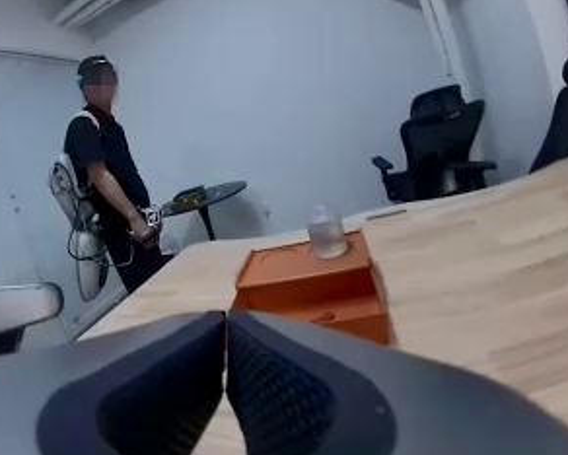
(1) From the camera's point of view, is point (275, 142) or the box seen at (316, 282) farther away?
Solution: Point (275, 142)
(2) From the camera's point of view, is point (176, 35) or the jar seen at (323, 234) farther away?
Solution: Point (176, 35)
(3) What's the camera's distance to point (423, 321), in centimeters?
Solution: 43.7 cm
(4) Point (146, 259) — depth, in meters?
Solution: 1.372 m
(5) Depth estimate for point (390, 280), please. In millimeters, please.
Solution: 560 mm
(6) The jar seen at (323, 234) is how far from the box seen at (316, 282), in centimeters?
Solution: 8.8 cm
